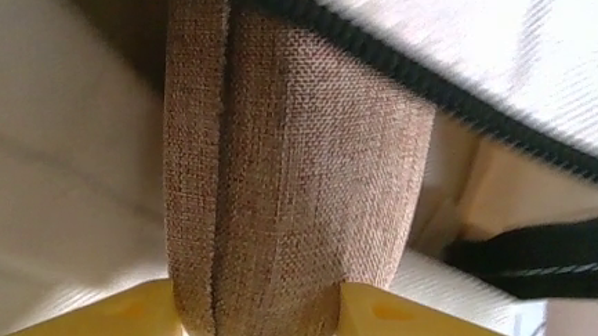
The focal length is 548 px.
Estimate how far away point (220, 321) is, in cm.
8.7
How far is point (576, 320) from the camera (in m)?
0.571
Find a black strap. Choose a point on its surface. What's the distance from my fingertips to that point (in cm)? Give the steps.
Where the fingertips would meet: at (259, 308), depth ≈ 9.4 cm
Black strap: at (572, 262), depth ≈ 11.3 cm
Forward = object depth − fingertip depth = 11.3 − 9.4 = 1.9 cm
Right of the fingertips ≈ 6.5 cm
Down from the fingertips ≈ -0.2 cm
Distance = √(forward² + right² + down²) = √(1.9² + 6.5² + (-0.2)²) = 6.8 cm
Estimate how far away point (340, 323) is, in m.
0.085
